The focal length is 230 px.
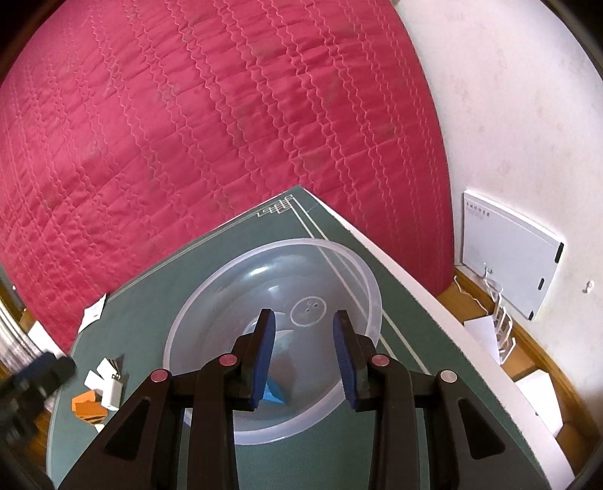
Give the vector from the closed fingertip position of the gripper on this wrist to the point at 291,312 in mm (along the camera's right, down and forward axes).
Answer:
(-13, 22, 104)

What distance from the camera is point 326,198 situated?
1.872 ft

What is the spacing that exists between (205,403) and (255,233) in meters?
0.377

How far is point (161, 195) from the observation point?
1.523ft

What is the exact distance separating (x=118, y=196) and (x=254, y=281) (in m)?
0.454

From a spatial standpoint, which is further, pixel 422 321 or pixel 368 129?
pixel 368 129

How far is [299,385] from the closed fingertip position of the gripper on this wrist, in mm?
79

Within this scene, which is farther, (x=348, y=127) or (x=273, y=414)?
(x=348, y=127)

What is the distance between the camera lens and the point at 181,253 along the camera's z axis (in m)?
0.496

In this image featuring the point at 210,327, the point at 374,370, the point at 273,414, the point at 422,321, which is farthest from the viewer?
the point at 210,327

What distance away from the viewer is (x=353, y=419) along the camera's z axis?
13.2 cm

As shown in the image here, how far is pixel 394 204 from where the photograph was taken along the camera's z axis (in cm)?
62.6

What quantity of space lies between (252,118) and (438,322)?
50.8 centimetres

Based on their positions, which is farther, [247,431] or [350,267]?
[350,267]

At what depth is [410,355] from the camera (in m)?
0.153

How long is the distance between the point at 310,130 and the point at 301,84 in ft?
0.391

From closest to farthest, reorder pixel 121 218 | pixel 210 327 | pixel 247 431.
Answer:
pixel 247 431 < pixel 210 327 < pixel 121 218

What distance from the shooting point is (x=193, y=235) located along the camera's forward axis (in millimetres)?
527

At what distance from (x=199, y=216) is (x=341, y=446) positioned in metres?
0.532

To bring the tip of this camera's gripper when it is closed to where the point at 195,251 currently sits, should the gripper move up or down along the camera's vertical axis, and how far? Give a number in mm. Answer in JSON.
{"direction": "up", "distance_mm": 44}

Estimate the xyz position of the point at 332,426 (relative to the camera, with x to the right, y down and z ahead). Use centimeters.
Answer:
(2.2, 12.3, 13.3)

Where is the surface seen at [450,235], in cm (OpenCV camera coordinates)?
(57.8, -7.6, 76.8)

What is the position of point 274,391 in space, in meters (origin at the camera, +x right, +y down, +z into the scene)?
(-0.022, 0.107, 0.159)

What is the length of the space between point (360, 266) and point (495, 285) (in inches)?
30.91

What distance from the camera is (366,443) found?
11.4cm

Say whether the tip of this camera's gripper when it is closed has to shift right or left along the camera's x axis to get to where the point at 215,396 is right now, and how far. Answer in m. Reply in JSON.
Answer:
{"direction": "left", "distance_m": 0.027}

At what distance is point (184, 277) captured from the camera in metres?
0.396
